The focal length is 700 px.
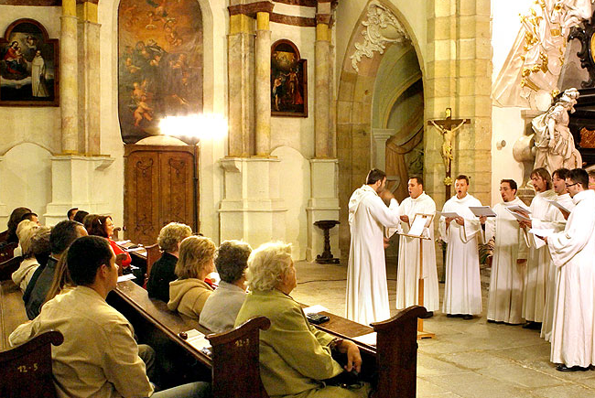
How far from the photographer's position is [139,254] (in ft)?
27.0

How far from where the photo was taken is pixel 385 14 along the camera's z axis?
13192 millimetres

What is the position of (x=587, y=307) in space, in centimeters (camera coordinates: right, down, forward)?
(254, 96, 614)

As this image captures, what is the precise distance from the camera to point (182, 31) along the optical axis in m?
13.8

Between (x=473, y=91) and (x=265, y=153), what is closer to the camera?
(x=473, y=91)

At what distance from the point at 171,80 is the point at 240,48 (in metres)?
1.48

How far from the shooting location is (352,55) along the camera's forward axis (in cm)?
1436

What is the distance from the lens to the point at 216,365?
131 inches

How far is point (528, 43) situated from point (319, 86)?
470cm

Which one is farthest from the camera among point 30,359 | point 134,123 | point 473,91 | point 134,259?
point 134,123

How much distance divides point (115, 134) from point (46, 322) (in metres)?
10.5

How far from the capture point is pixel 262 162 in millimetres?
13705

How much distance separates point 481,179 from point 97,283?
28.4 feet

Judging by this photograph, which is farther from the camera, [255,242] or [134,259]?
[255,242]

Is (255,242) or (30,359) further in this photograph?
(255,242)

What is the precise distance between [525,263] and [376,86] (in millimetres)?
7871

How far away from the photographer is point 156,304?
4864mm

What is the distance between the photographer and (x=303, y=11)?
576 inches

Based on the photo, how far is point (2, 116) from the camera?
1245 centimetres

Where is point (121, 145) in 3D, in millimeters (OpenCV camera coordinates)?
(-3338, -1023, 13275)

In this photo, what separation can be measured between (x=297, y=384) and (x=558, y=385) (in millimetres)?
3123

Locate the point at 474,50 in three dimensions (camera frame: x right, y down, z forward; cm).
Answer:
(275, -231, 1091)

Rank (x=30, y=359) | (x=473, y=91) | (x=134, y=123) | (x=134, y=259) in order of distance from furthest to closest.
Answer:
1. (x=134, y=123)
2. (x=473, y=91)
3. (x=134, y=259)
4. (x=30, y=359)
